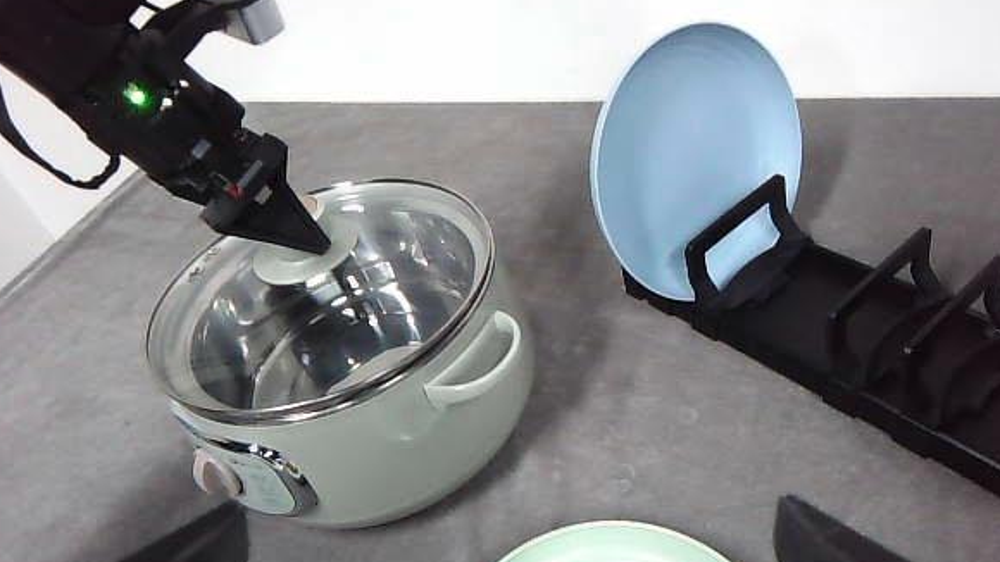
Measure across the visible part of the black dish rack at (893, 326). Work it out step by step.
True span ≈ 13.0 cm
Opposite edges: (833, 404), (930, 231)
Span in pixels = √((930 - 833)² + (404 - 231)²) = 198 px
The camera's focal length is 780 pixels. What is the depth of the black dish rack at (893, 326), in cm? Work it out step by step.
Distance from the camera = focal length × true span / span in pixels = 780 × 13.0 / 198 = 51.2 cm
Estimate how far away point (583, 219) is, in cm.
74.1
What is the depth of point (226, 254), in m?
0.586
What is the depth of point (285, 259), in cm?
49.3
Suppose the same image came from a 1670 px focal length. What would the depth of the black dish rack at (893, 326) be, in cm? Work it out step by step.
Distance from the camera = focal length × true span / span in pixels = 1670 × 13.0 / 198 = 109.6 cm
